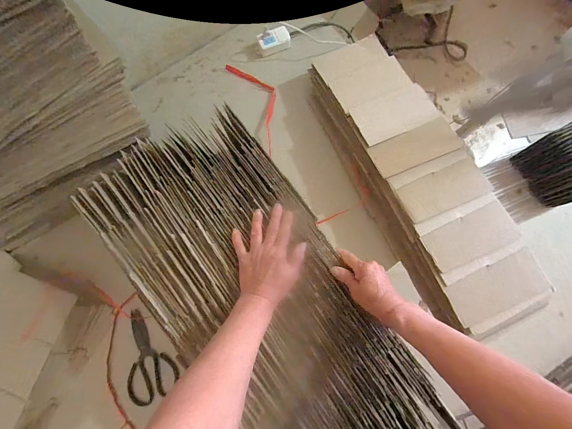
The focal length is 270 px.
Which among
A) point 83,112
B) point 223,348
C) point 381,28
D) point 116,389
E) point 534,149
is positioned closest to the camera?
point 223,348

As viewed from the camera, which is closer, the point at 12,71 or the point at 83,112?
the point at 12,71

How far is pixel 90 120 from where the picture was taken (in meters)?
0.488

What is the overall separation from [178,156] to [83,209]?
0.617ft

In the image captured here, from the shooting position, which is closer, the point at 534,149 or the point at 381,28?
the point at 534,149

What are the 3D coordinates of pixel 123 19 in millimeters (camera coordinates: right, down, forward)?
(-366, -438, 609)

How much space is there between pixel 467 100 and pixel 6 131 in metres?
1.482

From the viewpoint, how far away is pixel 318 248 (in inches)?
17.94

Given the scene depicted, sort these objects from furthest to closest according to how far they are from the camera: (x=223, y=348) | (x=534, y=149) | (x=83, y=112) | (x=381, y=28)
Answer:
(x=381, y=28) > (x=534, y=149) > (x=83, y=112) > (x=223, y=348)

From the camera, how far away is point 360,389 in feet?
1.370

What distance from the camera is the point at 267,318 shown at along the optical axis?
38.8cm

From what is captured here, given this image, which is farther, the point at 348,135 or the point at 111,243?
the point at 348,135

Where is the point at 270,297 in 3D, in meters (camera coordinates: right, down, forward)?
(-0.023, 0.125, 0.405)

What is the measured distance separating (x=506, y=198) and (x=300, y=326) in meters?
1.156

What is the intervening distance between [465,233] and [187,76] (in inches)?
30.59

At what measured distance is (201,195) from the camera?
48.1cm

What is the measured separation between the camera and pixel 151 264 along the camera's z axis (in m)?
0.453

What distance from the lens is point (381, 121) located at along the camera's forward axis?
606mm

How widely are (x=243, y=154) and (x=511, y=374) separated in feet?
1.526

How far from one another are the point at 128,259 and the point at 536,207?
139.1 centimetres

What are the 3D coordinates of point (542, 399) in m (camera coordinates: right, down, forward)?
(0.233, 0.169, 0.247)

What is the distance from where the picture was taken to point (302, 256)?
444mm

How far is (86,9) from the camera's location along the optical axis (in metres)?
0.545
